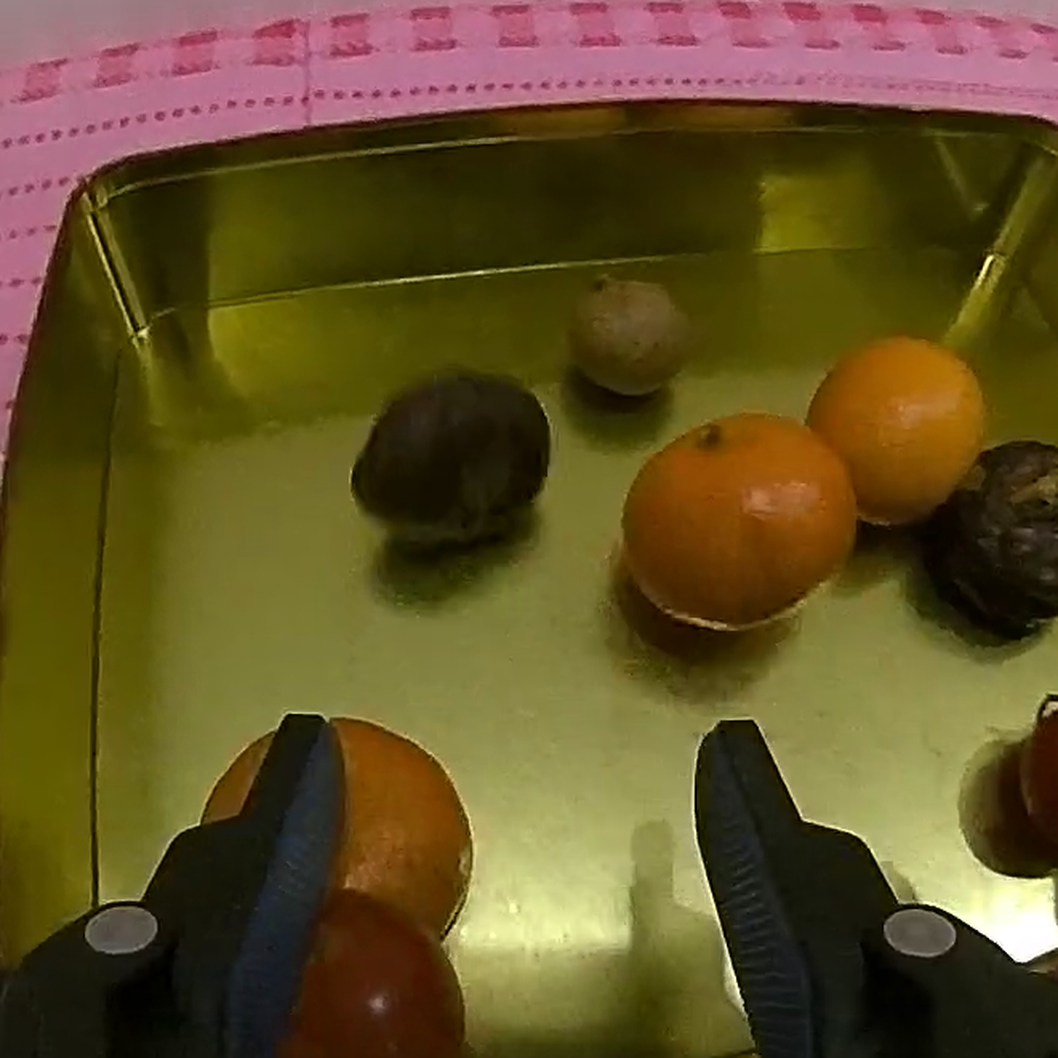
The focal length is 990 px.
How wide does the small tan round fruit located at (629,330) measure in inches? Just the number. 1.0
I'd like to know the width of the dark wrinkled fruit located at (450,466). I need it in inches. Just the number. 1.3
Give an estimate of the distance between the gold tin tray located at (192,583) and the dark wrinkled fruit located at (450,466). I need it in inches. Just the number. 2.3
